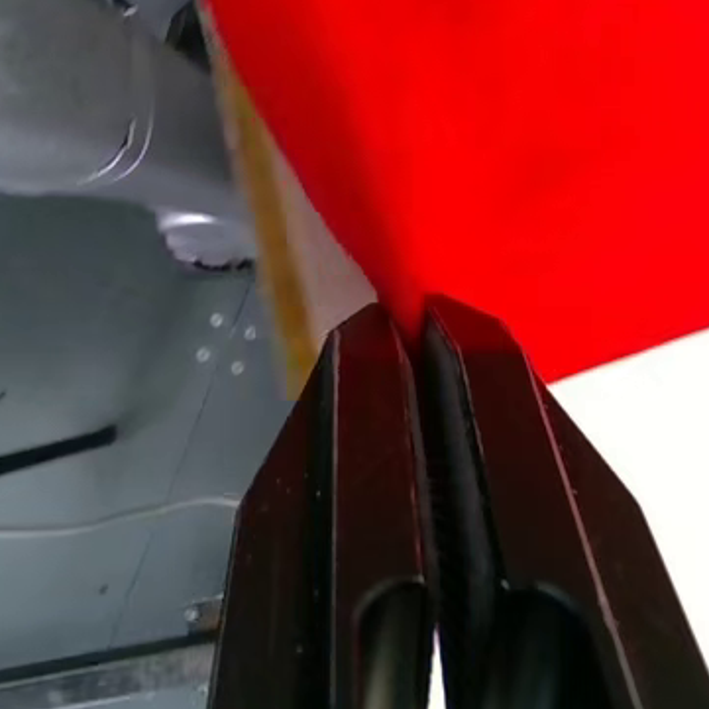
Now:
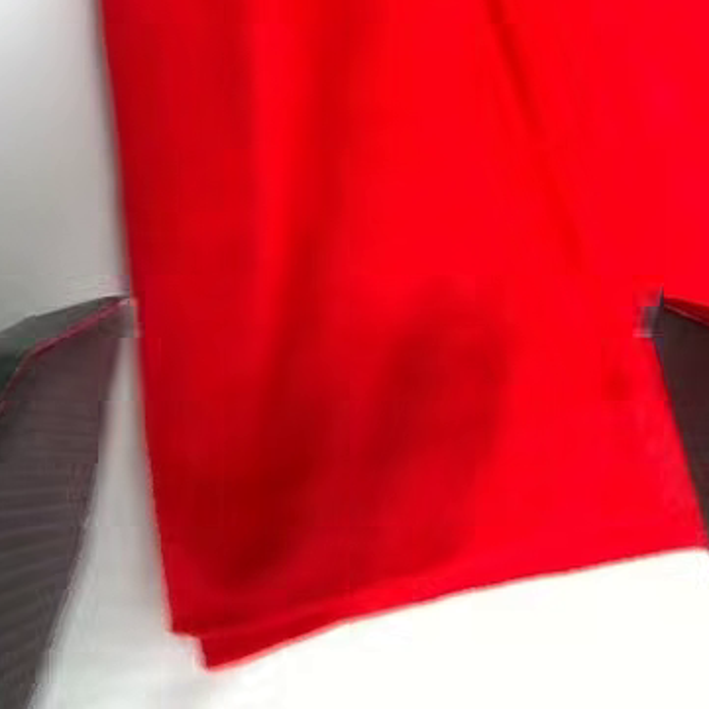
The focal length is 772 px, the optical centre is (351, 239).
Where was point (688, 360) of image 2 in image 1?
on the gripper
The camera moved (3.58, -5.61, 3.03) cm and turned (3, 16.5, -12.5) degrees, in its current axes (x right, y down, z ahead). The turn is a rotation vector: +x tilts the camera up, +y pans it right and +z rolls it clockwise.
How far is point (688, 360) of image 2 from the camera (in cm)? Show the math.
In image 1: it moves with the camera, so can't triangulate
Depth ≈ 9.1 cm
